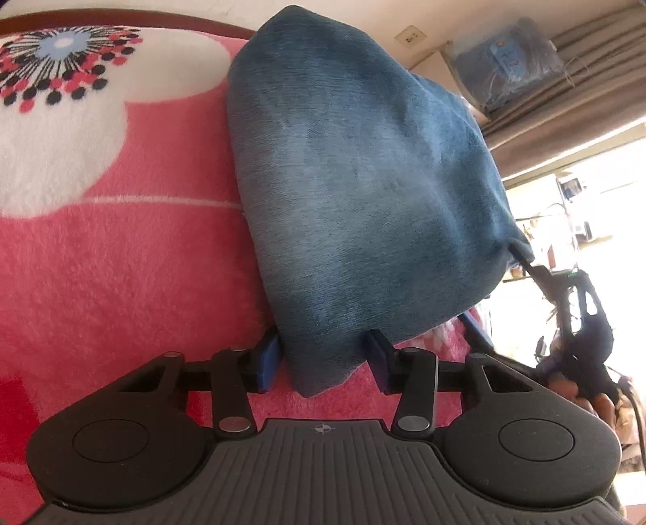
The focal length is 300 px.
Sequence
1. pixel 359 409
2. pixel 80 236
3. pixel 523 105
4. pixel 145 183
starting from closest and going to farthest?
pixel 80 236 → pixel 145 183 → pixel 359 409 → pixel 523 105

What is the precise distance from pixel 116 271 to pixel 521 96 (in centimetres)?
115.2

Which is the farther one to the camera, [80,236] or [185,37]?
[185,37]

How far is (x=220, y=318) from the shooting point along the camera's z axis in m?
0.146

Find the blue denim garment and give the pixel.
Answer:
[355, 190]

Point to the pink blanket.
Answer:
[121, 283]

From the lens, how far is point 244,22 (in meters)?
0.710

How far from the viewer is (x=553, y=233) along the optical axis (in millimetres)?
1246

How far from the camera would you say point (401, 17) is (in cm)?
72.0

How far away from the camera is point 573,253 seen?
43.32 inches

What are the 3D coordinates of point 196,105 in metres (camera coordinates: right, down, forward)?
(-0.080, -0.096, 0.157)

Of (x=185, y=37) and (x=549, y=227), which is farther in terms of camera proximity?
(x=549, y=227)

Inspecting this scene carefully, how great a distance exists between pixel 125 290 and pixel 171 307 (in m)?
0.025

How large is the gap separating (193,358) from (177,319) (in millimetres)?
21

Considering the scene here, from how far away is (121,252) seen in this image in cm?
12.2

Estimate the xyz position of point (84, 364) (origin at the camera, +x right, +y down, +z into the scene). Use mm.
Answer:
(-113, 49, 100)

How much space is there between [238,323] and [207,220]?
0.057 m

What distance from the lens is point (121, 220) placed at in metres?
0.124

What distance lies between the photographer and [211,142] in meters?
0.160
